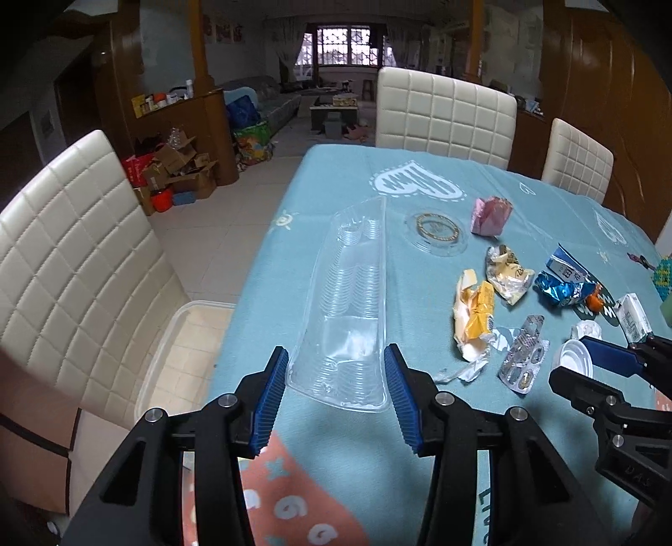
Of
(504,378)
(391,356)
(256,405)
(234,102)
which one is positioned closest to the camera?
(256,405)

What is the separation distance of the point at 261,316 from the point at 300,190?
0.234 meters

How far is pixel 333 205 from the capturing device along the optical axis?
0.348 metres

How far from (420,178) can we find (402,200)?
0.322 feet

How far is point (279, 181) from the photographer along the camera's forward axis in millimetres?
2016

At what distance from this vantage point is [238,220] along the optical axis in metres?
1.648

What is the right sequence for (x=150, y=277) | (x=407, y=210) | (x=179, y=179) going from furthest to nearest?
1. (x=179, y=179)
2. (x=150, y=277)
3. (x=407, y=210)

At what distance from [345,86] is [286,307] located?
543.6 centimetres

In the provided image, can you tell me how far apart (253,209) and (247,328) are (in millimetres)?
1693

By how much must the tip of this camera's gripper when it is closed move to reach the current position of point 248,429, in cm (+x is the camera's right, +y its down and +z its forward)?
(-2.6, 0.8, -6.5)

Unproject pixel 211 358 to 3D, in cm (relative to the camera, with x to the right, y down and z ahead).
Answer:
(-25.7, 15.0, 47.3)

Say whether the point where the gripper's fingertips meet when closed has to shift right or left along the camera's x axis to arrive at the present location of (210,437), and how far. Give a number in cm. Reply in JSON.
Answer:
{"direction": "left", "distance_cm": 3.5}

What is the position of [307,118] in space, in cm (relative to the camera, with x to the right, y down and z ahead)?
(-47.3, -273.8, 357.7)

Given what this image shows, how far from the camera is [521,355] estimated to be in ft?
0.595

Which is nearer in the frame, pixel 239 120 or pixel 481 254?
pixel 481 254

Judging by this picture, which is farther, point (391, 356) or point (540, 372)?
point (540, 372)

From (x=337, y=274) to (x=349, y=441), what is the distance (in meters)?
0.129

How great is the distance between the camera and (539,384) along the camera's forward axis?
17.2 cm

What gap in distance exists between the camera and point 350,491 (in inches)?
5.24

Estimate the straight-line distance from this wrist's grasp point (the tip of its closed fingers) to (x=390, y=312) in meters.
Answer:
0.114

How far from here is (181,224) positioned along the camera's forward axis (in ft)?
5.470

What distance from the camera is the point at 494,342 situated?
0.207m

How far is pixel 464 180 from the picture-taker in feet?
1.390

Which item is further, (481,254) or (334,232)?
(481,254)

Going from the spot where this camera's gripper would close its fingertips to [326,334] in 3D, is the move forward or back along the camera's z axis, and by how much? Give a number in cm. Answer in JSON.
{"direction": "forward", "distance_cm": 4.5}

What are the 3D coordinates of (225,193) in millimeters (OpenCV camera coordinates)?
(-924, -768, 1919)

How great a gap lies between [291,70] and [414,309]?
6.117 metres
